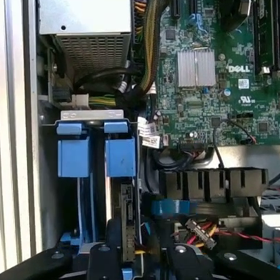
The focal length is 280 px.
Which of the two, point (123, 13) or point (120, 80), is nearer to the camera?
point (123, 13)

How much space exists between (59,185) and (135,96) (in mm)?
110

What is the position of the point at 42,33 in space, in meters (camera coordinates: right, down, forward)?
(-0.066, -0.072, 0.184)

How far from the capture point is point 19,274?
0.278ft

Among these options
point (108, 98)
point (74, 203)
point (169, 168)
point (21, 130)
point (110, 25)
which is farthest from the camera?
point (21, 130)

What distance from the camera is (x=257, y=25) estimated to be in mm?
347

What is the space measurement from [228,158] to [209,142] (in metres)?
0.036

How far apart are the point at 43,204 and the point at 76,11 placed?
0.137m

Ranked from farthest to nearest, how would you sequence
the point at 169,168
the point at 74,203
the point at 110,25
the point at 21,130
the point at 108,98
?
the point at 21,130, the point at 169,168, the point at 108,98, the point at 74,203, the point at 110,25

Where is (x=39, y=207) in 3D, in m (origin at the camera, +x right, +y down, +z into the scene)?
(-0.067, 0.045, 0.180)

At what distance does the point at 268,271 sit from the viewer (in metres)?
0.092

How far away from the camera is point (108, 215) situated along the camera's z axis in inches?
8.16

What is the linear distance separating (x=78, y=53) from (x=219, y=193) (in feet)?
0.592

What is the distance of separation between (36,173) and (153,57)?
0.152 meters

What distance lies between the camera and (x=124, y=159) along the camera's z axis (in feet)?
0.655

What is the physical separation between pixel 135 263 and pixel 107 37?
16.2cm

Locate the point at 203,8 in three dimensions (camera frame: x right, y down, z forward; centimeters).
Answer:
(7.7, -15.9, 34.8)

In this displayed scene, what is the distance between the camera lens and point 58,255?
98mm

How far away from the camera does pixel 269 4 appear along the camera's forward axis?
33.1 centimetres

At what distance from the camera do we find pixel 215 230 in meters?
0.256

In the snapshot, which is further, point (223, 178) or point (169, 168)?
point (169, 168)

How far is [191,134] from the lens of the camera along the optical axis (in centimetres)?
33.5

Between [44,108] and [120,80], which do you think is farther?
[120,80]
